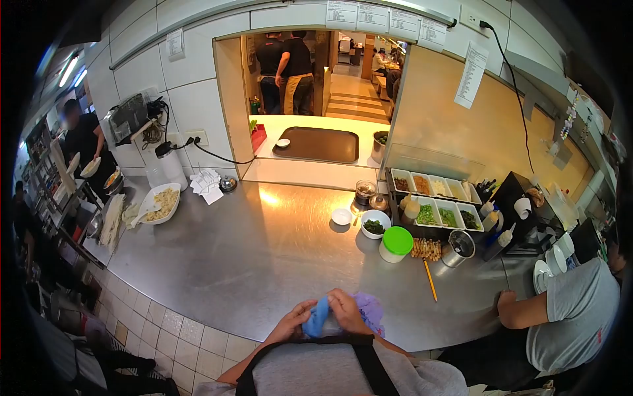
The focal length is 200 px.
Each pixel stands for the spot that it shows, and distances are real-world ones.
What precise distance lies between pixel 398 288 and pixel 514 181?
690mm

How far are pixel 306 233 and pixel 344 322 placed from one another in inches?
13.99

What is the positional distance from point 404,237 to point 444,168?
441mm

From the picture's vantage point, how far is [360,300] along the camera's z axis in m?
0.51

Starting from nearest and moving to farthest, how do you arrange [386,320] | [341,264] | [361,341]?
[361,341], [386,320], [341,264]

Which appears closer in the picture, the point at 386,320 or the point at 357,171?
the point at 386,320

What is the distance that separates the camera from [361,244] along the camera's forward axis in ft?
2.19

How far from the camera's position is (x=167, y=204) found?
0.68 m

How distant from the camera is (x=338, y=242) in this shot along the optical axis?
2.193 feet

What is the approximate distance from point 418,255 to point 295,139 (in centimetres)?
87.4

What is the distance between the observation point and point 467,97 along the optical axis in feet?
1.49

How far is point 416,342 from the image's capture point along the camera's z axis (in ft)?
1.44

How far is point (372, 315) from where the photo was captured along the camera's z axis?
0.48 meters

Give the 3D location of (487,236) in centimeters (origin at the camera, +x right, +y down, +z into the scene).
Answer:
(67.2, 11.3, 61.6)

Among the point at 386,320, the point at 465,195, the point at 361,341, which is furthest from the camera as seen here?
the point at 465,195

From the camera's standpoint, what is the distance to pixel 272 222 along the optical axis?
705 mm

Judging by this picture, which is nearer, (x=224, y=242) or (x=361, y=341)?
(x=361, y=341)

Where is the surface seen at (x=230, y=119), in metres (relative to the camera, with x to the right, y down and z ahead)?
(-0.346, -0.335, 0.646)

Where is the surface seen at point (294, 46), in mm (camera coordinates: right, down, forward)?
(-312, -1796, 1684)

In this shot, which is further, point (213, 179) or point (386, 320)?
point (213, 179)

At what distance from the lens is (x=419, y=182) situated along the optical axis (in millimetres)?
784

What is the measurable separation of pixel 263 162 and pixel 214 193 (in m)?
0.29

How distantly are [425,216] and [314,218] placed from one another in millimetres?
416
